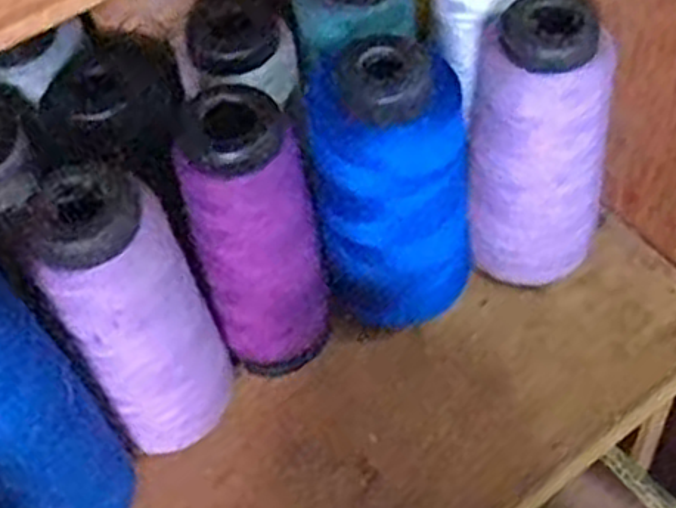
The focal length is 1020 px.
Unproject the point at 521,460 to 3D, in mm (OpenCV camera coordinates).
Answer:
(66, 74, 367)

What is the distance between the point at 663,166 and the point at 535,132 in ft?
0.240

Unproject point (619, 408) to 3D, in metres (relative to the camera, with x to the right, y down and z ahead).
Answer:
(0.103, 0.057, 0.372)

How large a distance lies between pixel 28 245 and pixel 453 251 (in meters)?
0.154

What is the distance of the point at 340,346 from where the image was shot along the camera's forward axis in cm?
38.7

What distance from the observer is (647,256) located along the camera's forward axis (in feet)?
1.332

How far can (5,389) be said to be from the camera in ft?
1.074

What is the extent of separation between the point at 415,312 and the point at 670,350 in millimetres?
97

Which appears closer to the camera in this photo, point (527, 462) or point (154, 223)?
point (154, 223)

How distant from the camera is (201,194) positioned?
31.5 cm

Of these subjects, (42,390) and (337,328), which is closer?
(42,390)

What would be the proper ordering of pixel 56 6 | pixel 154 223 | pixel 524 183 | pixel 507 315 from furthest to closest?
pixel 507 315 > pixel 524 183 > pixel 154 223 > pixel 56 6

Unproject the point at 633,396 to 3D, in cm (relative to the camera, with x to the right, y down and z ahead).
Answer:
(10.9, 5.3, 37.4)

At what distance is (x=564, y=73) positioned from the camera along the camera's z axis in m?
0.318

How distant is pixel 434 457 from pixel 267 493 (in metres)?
0.061

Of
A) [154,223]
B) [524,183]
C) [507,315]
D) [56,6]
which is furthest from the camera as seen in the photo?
[507,315]

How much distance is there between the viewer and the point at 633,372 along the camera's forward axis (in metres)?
0.378

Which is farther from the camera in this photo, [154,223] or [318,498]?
[318,498]

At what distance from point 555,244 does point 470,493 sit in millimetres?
96

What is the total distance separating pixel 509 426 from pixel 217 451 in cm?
10.6

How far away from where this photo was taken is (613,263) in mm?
407

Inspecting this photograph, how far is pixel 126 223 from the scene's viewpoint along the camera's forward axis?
0.972 feet

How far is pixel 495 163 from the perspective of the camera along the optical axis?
354 mm
